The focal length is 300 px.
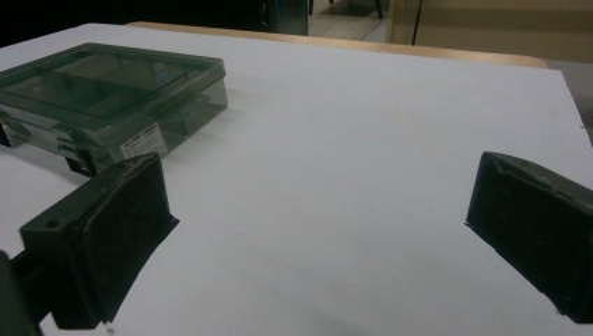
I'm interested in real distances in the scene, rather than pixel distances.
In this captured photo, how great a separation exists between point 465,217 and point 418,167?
1.94 inches

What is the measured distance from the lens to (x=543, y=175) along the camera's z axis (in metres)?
0.07

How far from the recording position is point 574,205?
0.06 m

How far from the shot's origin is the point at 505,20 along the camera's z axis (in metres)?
1.22

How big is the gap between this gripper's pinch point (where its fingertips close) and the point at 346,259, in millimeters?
64

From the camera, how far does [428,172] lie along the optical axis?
0.683 ft

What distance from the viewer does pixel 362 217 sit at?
181 millimetres

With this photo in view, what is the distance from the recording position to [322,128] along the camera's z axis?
26.4cm

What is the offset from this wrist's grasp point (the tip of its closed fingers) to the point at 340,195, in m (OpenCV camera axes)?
(0.020, 0.009, 0.085)

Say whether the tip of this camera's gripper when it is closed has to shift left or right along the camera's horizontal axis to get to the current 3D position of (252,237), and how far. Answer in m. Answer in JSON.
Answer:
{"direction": "left", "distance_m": 0.034}

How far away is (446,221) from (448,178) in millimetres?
40

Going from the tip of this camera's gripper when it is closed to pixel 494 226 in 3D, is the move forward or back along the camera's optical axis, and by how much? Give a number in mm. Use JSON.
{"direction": "back", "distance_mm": 30}

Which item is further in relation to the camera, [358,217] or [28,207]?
[28,207]

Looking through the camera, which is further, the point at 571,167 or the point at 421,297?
the point at 571,167

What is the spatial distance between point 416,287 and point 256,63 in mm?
334

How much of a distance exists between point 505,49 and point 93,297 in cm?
161.5

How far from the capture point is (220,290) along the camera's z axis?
150mm

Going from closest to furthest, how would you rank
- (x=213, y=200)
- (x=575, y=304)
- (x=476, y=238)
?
(x=575, y=304)
(x=476, y=238)
(x=213, y=200)

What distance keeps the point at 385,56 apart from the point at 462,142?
0.644 feet

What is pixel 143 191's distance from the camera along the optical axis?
0.08 metres

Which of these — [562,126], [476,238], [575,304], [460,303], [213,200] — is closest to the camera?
[575,304]

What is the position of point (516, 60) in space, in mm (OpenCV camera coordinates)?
(293, -143, 399)

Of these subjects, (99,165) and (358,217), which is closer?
(358,217)

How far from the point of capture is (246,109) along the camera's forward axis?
0.30 meters

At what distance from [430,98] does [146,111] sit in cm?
24.8

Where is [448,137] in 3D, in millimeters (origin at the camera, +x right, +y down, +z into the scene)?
(121, -24, 239)

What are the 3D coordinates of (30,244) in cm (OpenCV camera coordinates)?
(-4.8, 1.4, 5.4)
